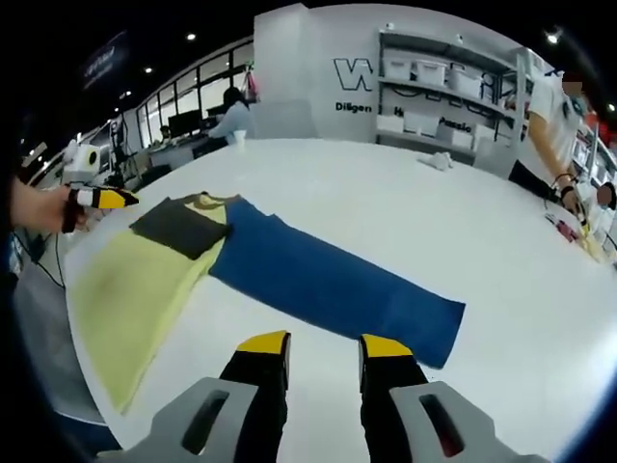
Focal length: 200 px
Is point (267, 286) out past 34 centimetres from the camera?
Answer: No
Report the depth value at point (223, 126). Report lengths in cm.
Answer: 173
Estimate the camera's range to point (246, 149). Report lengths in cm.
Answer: 88
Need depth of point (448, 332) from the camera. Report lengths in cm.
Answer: 17
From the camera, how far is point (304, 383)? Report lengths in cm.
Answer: 14
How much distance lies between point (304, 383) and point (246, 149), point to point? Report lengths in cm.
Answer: 100
